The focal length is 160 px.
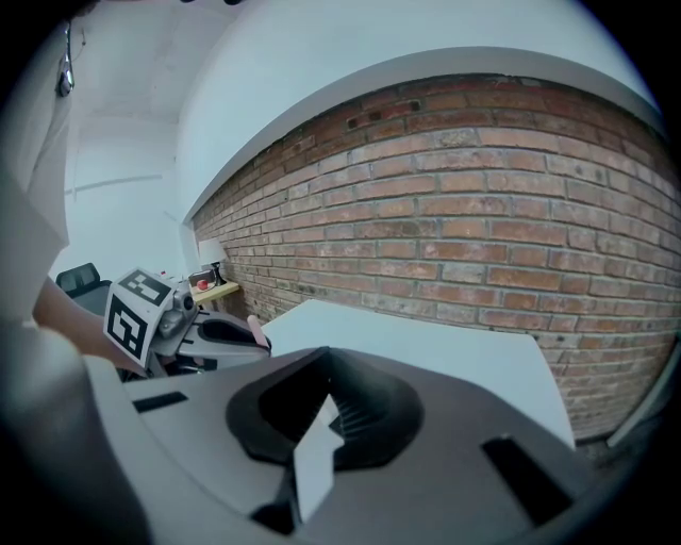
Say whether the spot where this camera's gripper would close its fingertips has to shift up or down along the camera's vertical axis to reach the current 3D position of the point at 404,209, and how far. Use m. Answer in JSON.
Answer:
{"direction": "up", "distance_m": 0.217}

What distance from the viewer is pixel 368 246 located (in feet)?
1.584

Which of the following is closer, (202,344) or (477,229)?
(202,344)

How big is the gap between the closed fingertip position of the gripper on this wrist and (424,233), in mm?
392

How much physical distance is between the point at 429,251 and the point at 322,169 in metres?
0.426

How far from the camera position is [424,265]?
0.408 meters

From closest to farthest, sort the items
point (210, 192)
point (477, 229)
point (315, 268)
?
point (477, 229), point (315, 268), point (210, 192)

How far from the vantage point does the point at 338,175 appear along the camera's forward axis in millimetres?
468

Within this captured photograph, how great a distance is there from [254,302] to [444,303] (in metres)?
1.067

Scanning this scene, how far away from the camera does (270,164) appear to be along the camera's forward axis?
608mm

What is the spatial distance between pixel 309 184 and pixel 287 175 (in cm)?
12.7

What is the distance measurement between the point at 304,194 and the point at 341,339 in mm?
509

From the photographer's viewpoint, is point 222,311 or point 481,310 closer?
point 481,310

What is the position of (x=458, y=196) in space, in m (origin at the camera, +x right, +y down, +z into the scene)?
(0.288, -0.180, 0.318)

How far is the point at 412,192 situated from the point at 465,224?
0.156 m

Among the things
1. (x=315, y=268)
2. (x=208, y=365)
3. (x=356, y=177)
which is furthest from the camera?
(x=315, y=268)

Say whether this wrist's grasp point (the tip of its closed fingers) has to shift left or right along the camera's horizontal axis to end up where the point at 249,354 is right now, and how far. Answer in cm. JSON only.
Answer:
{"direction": "left", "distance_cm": 9.5}

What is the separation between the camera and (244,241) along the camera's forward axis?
887mm

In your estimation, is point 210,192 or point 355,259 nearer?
point 355,259

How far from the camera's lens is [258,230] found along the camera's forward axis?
2.548ft

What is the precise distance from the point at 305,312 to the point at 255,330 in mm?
410

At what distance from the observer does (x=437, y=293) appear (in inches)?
15.87

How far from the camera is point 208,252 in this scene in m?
0.936

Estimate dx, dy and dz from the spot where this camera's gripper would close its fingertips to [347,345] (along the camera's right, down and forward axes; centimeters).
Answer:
(2.8, 14.1, 28.8)

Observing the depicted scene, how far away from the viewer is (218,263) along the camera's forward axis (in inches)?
41.23

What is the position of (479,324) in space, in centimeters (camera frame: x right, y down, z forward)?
(38.8, 14.9, 35.1)

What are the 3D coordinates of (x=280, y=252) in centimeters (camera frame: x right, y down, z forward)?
(-27.4, -8.2, 71.9)
